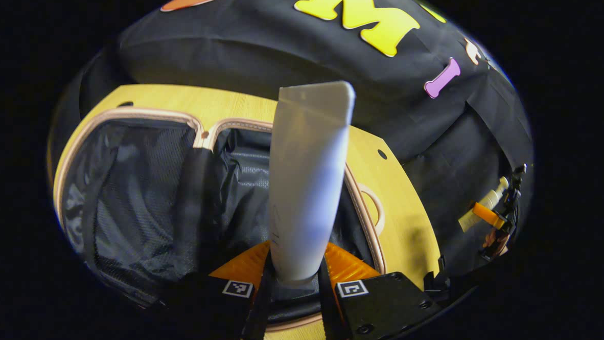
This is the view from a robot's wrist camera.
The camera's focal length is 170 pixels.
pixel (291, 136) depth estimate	0.063 meters.
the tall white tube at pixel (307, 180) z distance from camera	0.063 meters.
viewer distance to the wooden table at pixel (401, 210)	0.404 meters.
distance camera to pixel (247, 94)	0.383 meters.
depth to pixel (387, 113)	0.523 meters.
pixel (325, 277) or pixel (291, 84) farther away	Pixel (291, 84).
